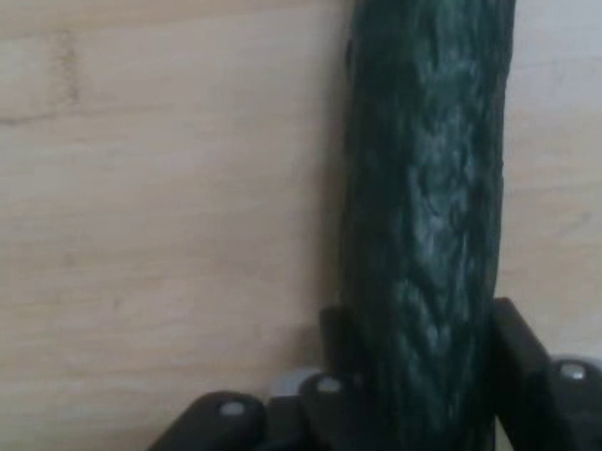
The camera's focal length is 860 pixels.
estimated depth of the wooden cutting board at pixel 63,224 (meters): 0.24
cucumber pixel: 432,197
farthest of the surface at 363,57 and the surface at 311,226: surface at 311,226
